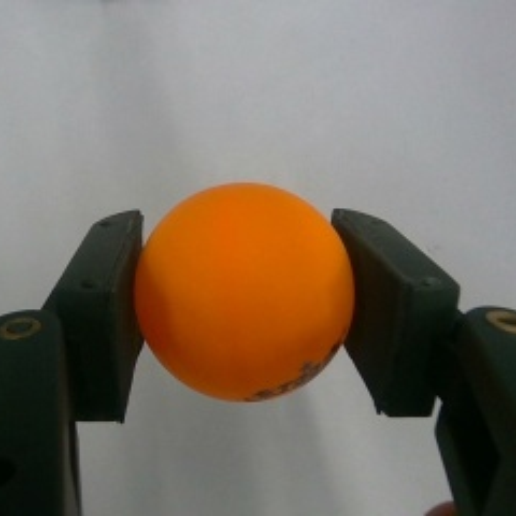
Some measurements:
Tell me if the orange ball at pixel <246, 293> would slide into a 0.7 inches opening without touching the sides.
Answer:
No
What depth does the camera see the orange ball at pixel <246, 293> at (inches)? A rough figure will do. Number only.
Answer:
3
